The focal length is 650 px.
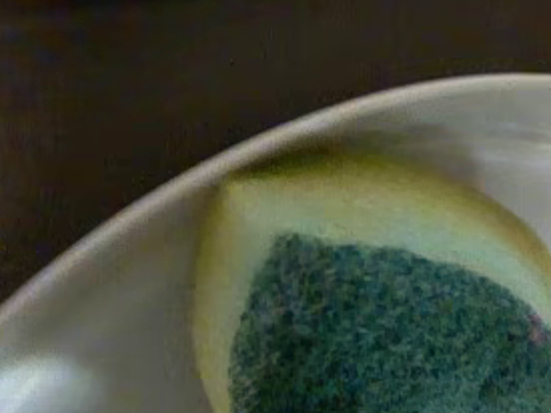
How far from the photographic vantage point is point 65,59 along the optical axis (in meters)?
0.085

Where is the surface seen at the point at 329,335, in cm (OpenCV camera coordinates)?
(0.6, 1.4, 7.1)

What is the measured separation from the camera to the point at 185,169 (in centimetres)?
9.2

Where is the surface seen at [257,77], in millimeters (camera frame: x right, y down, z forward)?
(-2, -18, 93)

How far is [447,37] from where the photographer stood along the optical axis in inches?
3.98

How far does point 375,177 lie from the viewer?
0.083 m

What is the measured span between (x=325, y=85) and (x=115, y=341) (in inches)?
1.84

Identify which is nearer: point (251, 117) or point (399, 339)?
point (399, 339)

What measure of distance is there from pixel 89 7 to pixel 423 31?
4.8 centimetres

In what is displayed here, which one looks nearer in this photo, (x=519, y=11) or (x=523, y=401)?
(x=523, y=401)

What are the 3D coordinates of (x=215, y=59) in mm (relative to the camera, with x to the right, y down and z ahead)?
(-8, -20, 91)

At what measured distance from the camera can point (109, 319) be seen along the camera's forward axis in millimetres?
91

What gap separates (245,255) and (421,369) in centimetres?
2.4

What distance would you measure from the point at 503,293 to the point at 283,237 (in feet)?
0.089

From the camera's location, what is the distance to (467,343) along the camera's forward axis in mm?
73

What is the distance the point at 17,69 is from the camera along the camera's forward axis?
0.084 meters

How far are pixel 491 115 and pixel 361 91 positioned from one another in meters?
0.021

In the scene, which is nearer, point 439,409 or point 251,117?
point 439,409

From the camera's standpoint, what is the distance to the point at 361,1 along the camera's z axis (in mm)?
96

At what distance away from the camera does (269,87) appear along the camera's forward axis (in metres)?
0.094
